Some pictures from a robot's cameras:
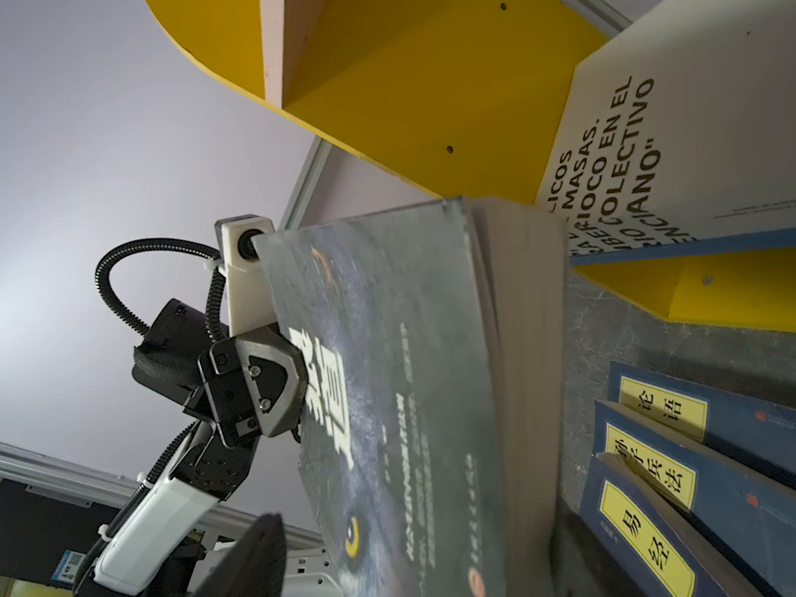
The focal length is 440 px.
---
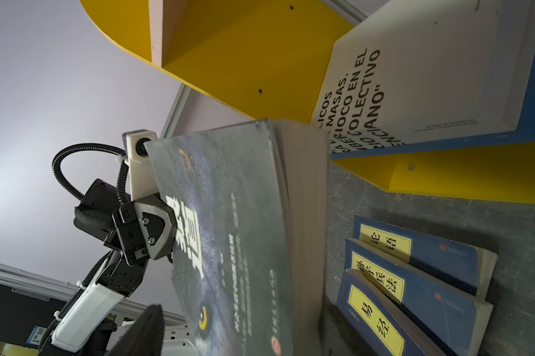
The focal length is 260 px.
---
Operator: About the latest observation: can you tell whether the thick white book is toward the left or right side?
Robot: right
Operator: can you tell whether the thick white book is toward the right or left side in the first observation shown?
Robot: right
